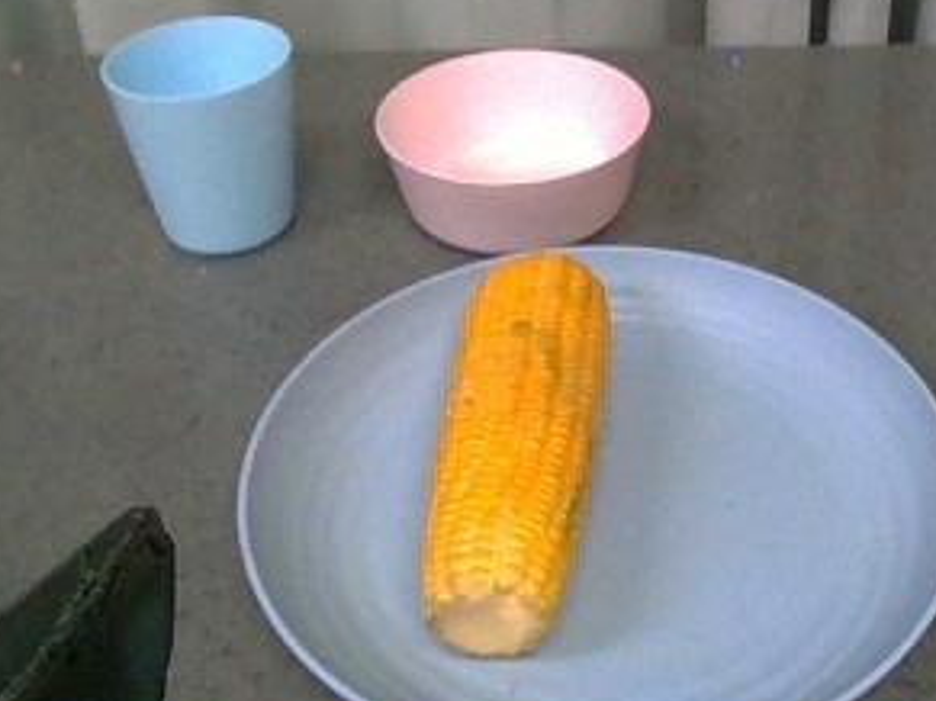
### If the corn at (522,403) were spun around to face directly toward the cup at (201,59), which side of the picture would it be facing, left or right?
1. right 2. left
2

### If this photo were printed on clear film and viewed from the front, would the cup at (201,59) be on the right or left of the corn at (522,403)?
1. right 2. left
2

